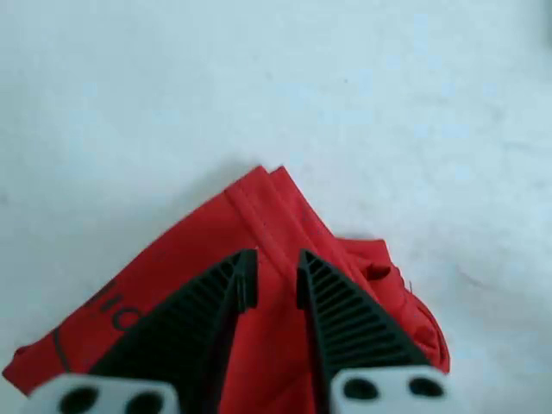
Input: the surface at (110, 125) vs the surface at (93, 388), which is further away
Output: From the camera's viewpoint, the farther of the surface at (110, 125) and the surface at (93, 388) is the surface at (110, 125).
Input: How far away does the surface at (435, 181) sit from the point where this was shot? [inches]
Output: The range from the camera to the surface at (435, 181) is 7.2 in.
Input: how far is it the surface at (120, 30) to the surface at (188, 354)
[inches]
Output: Going straight from the surface at (120, 30) to the surface at (188, 354) covers 6.1 in.
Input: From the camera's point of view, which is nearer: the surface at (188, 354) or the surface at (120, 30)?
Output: Between the surface at (188, 354) and the surface at (120, 30), the one closer to the camera is the surface at (188, 354).
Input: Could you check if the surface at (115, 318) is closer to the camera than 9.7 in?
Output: Yes.
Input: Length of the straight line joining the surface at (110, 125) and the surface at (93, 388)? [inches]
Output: Between the surface at (110, 125) and the surface at (93, 388), the distance is 5.5 in.
